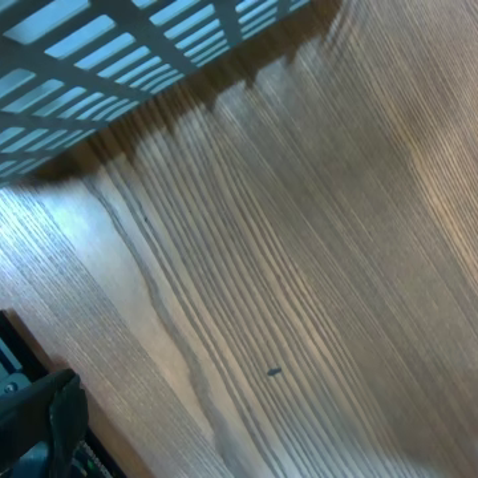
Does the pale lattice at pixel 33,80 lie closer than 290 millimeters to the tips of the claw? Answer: yes
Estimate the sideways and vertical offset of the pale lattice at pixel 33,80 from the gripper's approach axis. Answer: left 102 millimeters; up 55 millimeters
